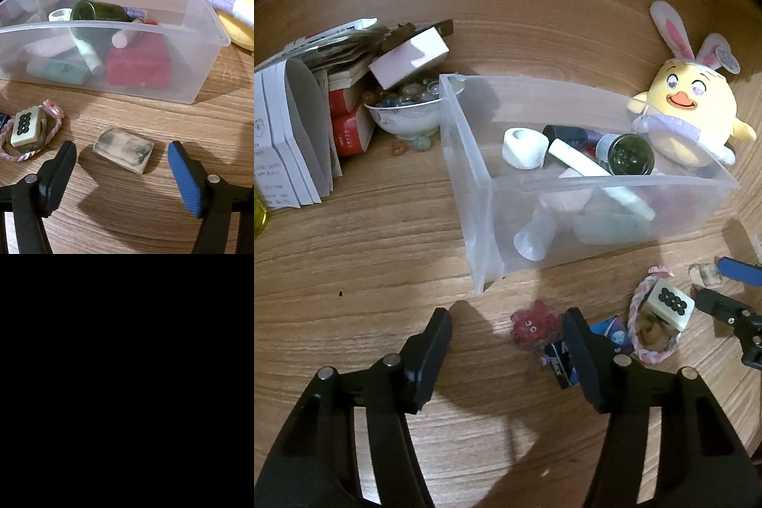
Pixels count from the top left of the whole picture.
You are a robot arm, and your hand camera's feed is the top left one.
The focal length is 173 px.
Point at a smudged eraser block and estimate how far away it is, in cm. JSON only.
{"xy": [124, 149], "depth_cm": 11.8}
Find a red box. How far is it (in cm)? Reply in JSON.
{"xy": [138, 64], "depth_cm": 12.4}
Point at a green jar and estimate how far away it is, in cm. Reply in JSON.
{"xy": [96, 12], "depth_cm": 14.6}
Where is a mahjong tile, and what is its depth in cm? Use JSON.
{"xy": [27, 130], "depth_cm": 11.8}
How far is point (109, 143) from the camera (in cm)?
12.1
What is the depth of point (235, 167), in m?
0.112
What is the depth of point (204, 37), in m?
0.092
